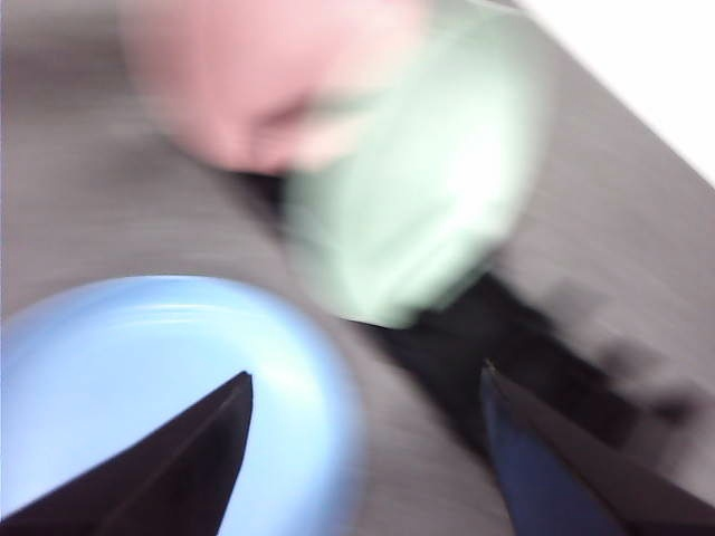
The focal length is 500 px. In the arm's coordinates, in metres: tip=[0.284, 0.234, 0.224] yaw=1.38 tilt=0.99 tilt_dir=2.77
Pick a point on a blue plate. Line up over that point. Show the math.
Blue plate: pixel (146, 370)
Going straight down, the gripper lands at: (269, 510)
Error right in the image ≈ -0.080 m
Error up in the image ≈ 0.068 m
Image right, in the arm's axes = (cos(yaw), sin(yaw)) = (cos(1.38), sin(1.38)) = (0.190, 0.982)
Image up, in the arm's axes = (-sin(yaw), cos(yaw)) = (-0.982, 0.190)
Move = error right × image right + error up × image up = -0.080 × (0.190, 0.982) + 0.068 × (-0.982, 0.190) = (-0.082, -0.066) m
Goal = tip + move = (0.284, 0.234) + (-0.082, -0.066) = (0.202, 0.168) m
Distance to move = √((-0.082)² + (-0.066)²) = 0.105 m
Already lined up (within 0.02 m)? 0.105 ≥ 0.02, so no
